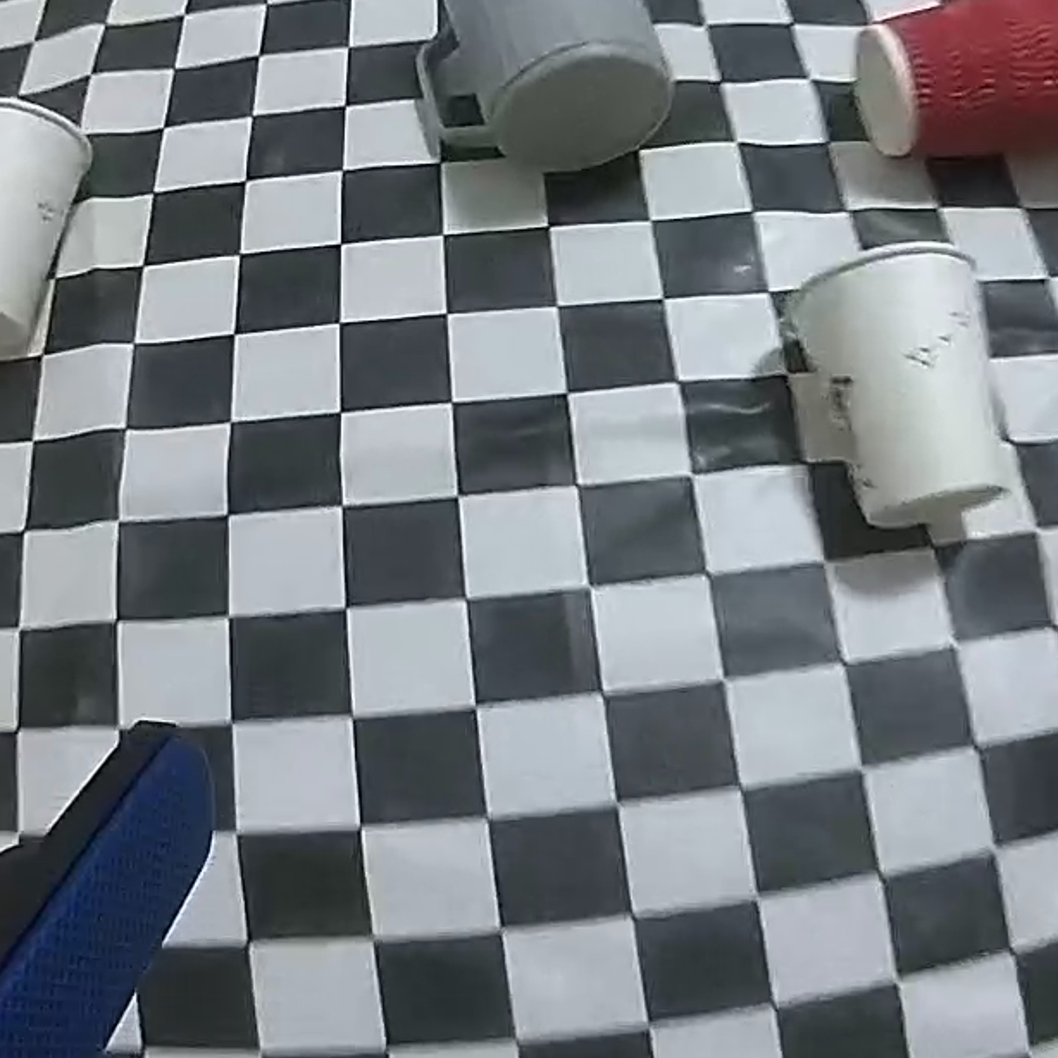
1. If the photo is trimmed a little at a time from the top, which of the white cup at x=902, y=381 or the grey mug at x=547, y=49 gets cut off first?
the grey mug
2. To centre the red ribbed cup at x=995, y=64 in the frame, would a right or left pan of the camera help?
right
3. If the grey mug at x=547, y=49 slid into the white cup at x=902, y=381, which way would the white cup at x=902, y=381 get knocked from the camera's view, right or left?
right
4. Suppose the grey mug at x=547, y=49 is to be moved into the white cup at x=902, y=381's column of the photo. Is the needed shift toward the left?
no
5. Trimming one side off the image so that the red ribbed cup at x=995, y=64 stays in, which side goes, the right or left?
left
